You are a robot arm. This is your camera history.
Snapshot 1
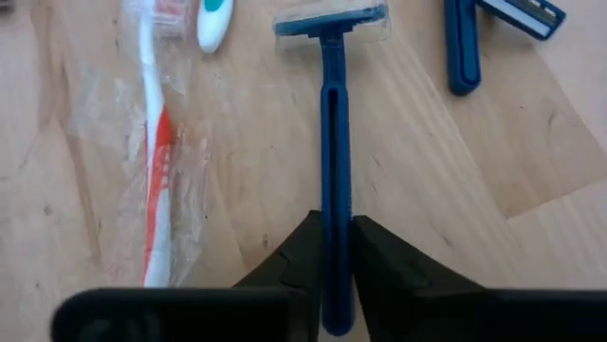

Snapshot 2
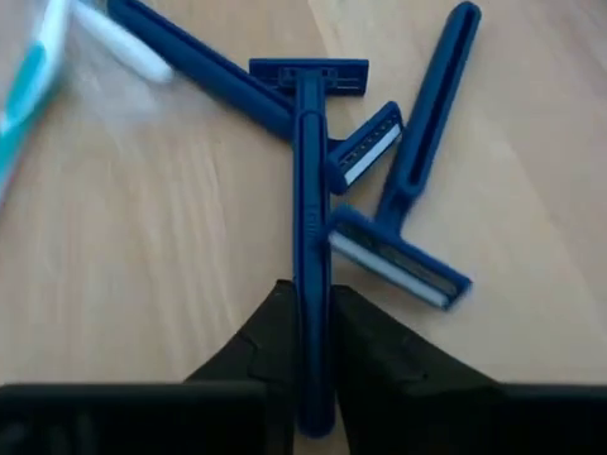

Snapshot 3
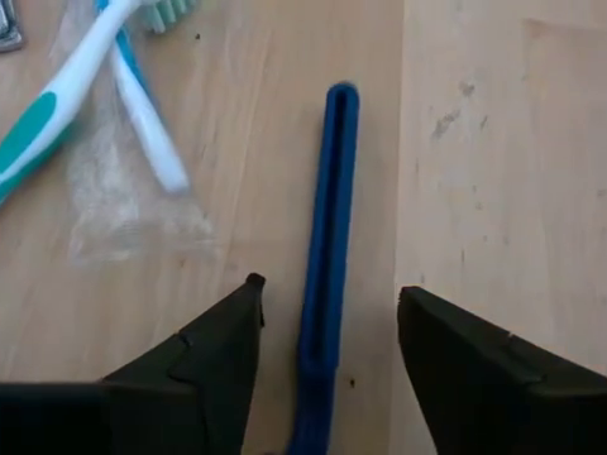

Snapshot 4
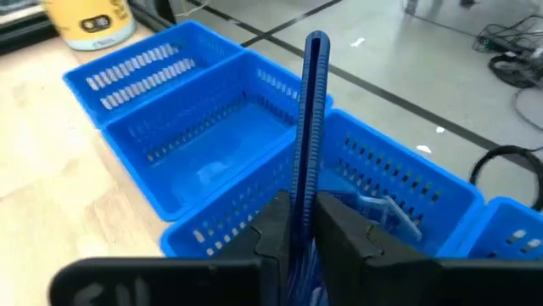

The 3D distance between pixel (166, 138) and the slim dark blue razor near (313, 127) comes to 20.1 cm.
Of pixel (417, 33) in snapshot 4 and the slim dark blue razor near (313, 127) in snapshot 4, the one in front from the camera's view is the slim dark blue razor near (313, 127) in snapshot 4.
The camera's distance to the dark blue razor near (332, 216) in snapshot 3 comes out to 9.8 cm.
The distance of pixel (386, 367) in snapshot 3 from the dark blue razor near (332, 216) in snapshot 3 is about 3.6 cm.
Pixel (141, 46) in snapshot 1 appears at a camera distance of 10.2 cm.
